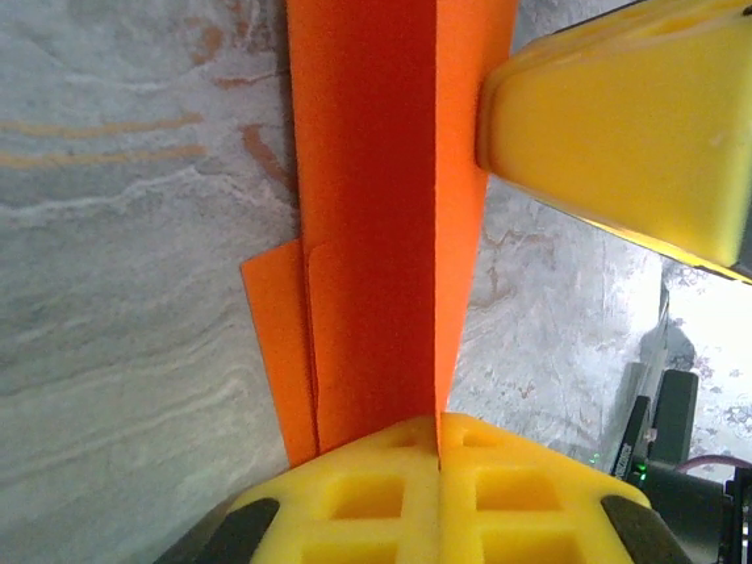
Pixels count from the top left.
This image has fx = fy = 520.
How far should the hand move laterally to line up with the creased orange sheet located at (401, 19) (inches)? Just the number. Positive means right.
=> -0.2
wrist view, fingers at the creased orange sheet located at (401, 19), up or down?
=> up
